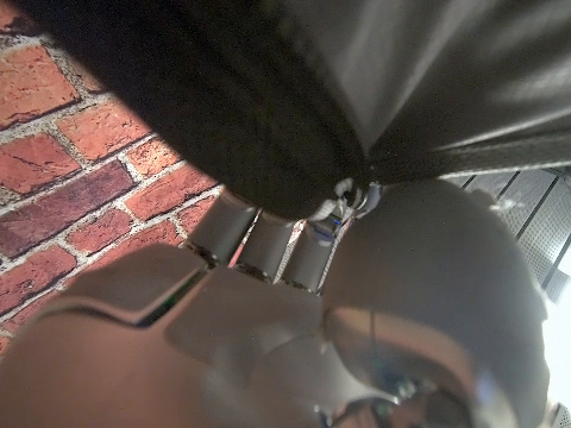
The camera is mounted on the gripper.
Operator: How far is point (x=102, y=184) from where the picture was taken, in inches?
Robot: ~17.2 inches
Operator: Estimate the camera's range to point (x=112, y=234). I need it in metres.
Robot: ~0.488 metres
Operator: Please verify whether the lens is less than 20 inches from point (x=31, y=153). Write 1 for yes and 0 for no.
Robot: 1
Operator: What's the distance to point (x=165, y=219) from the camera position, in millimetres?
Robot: ~526 millimetres
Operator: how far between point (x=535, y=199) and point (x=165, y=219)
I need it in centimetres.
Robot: ~189.6 centimetres
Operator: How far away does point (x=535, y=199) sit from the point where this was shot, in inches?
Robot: ~54.6 inches
